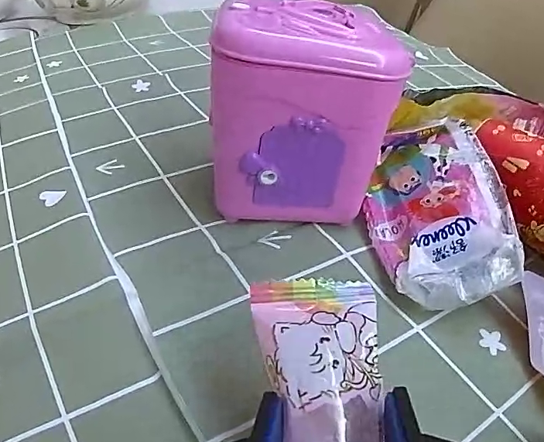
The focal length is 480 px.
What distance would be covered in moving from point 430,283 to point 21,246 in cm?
18.2

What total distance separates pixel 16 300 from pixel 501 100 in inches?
10.76

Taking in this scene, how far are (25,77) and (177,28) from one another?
0.166 metres

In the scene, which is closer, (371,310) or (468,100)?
(371,310)

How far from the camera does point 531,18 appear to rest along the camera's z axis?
772 millimetres

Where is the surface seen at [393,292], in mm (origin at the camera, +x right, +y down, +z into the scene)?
(52, 30, 197)

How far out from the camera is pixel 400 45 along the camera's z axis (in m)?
0.186

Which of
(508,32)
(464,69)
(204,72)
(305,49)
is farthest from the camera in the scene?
(508,32)

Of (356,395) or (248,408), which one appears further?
(248,408)

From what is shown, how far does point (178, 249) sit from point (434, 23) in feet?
3.018

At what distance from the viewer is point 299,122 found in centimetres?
18.6

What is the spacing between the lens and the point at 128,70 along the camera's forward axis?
355 millimetres

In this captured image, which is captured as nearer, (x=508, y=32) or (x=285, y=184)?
(x=285, y=184)

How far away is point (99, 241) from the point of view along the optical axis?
203 mm

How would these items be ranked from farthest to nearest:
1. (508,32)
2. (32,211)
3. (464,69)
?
(508,32)
(464,69)
(32,211)

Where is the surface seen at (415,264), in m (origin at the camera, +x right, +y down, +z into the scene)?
(0.060, 0.018, 0.193)

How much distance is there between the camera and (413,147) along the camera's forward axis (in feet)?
0.785

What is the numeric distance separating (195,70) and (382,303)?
256mm

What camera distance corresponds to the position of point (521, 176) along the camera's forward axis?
21.1cm

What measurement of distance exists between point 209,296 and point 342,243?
0.069 meters

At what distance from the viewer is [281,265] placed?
0.203 metres

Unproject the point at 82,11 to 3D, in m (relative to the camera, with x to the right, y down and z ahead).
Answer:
(-0.200, -0.222, 0.433)

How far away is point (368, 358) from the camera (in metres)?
0.121
